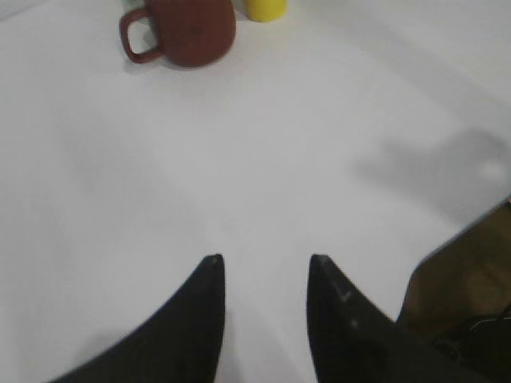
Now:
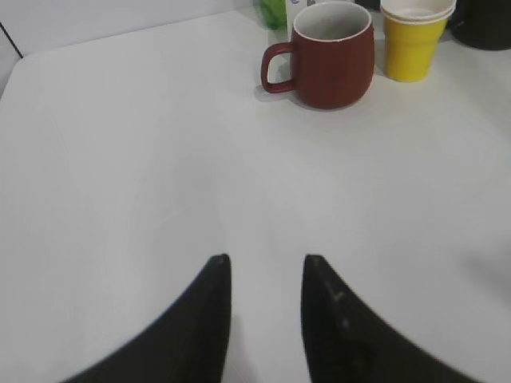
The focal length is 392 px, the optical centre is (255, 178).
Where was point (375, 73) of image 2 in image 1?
[238, 19]
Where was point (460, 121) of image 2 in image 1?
[323, 49]
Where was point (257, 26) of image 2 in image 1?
out of view
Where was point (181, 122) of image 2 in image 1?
[52, 117]
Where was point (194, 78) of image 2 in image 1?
[52, 66]
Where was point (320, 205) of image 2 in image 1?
[219, 162]
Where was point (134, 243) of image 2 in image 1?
[38, 257]
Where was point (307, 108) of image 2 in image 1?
[182, 69]
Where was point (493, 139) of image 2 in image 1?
[354, 58]
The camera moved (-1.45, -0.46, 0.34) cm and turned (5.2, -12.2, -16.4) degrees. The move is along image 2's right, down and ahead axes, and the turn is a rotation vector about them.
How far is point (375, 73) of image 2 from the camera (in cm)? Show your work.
Same point in image 1: (238, 19)
Lens distortion: small
With the camera's turn undone = (238, 19) rotated by (-5.2, 12.2, 16.4) degrees = (361, 69)
Shift in x = 361 − 375 = -14 px
Pixels from centre = 361 − 255 = 106 px
Depth = (focal length × move right − pixels from centre × move ahead) / shift = (392 × (-1.45) − 106 × 0.34) / (-14) = (-568.4 − 36.04) / (-14) = -604.44 / (-14) = 43.2 cm
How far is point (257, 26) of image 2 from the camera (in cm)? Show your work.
Same point in image 1: out of view, so can't triangulate
Estimated depth ≈ 55.5 cm
